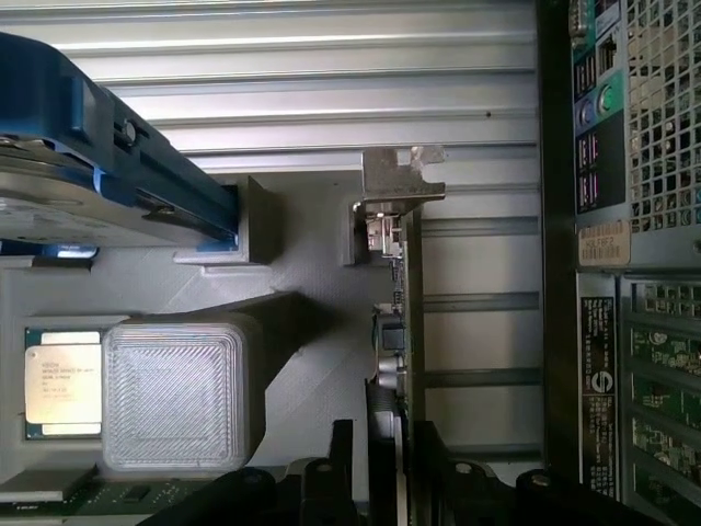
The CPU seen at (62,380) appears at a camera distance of 20.4 cm.
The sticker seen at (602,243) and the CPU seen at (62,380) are 25.5 cm apart.
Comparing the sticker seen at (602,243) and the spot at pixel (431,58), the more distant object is the spot at pixel (431,58).
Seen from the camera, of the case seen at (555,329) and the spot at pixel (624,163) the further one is the case seen at (555,329).
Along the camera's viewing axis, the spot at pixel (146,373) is 7.9 cm out.
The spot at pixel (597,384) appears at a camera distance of 20.4 cm.
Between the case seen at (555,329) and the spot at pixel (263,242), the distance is 14.6 cm.
